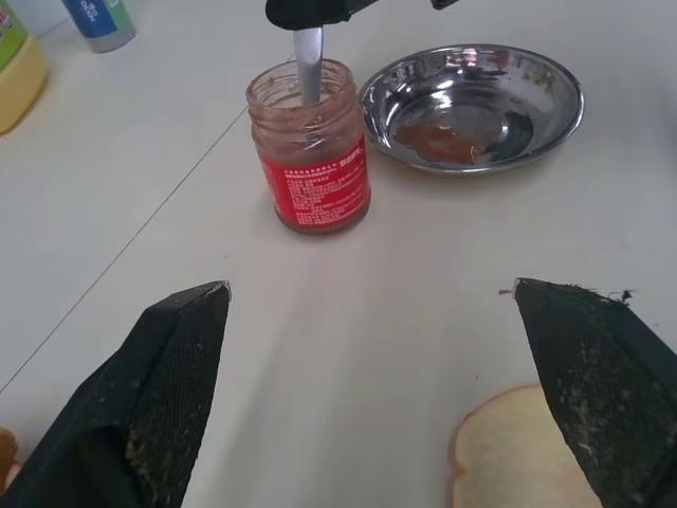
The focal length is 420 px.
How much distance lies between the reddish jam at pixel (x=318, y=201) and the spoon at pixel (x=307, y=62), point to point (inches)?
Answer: ~2.7 inches
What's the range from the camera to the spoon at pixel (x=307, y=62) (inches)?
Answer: ~8.0 inches
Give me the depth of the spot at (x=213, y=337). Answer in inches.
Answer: ~3.5 inches
